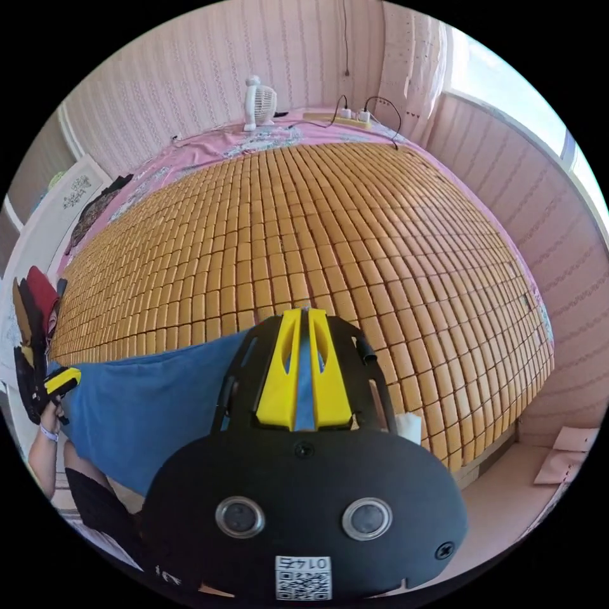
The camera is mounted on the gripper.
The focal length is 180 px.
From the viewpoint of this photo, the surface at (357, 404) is 2.4 inches away.
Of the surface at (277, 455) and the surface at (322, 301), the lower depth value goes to the surface at (277, 455).
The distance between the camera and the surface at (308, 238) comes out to 10.5 inches.
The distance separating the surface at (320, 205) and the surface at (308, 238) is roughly 3.6 inches.
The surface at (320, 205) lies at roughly 11.8 inches from the camera.
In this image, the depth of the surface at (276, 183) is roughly 13.5 inches.
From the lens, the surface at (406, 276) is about 9.0 inches away.
